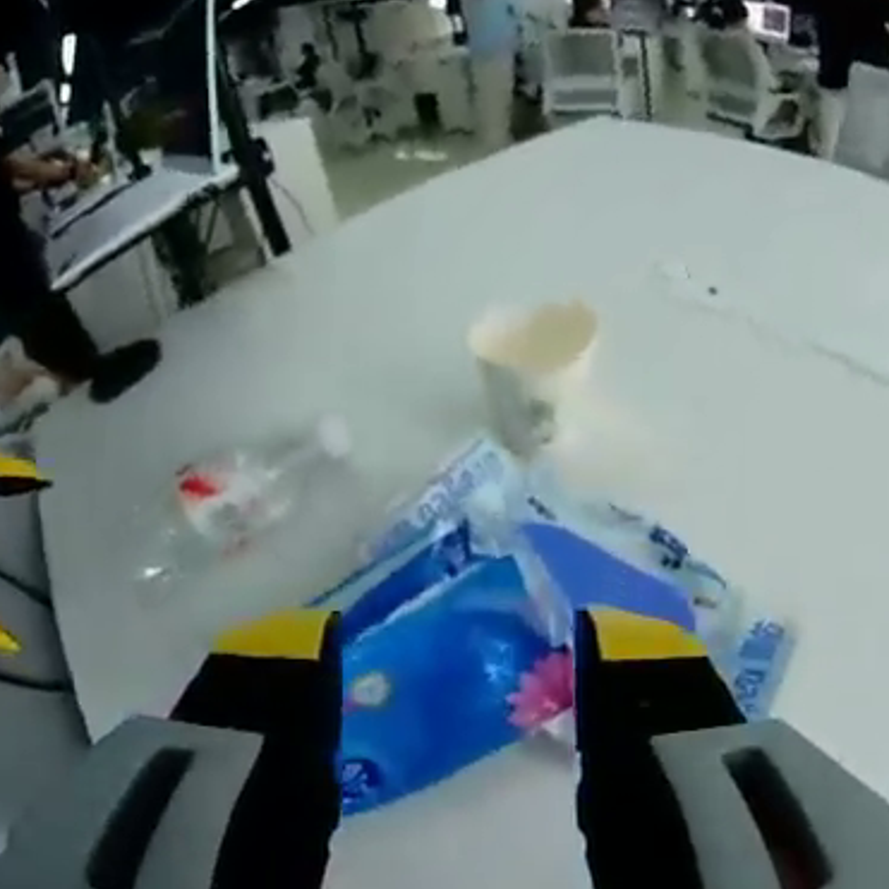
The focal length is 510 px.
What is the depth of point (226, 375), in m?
0.469
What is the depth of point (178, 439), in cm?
40.4
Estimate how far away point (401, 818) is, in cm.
16.8
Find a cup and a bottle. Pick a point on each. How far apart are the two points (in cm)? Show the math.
Cup: at (528, 351), depth ≈ 28.8 cm
Bottle: at (236, 494), depth ≈ 28.0 cm
Gap in the image plane ≈ 19.3 cm
Depth gap = 28.8 − 28.0 = 0.8 cm
Distance = √(gap in the image plane² + depth gap²) = √(19.3² + 0.8²) = 19.3 cm
